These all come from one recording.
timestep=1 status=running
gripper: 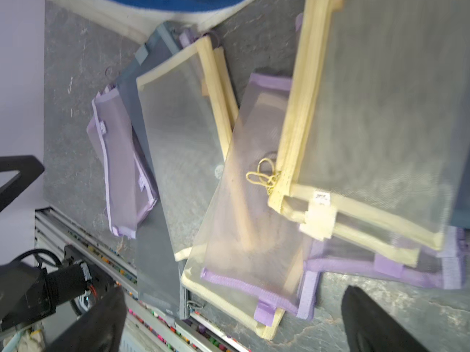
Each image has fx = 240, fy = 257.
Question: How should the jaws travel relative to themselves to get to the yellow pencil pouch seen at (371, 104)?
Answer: It's 0.100 metres to the right, 0.046 metres up and 0.114 metres forward.

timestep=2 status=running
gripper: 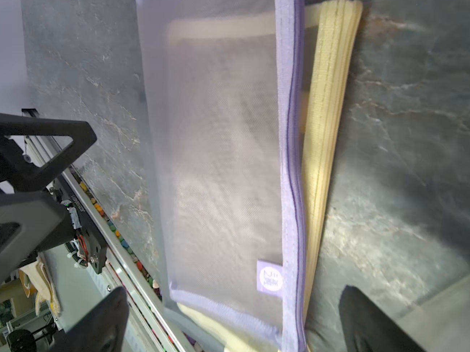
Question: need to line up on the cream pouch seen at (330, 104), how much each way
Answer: Needs 0.047 metres to the right and 0.060 metres up to point at the cream pouch seen at (330, 104).

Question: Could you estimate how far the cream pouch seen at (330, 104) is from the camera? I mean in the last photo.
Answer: 0.117 metres or so.

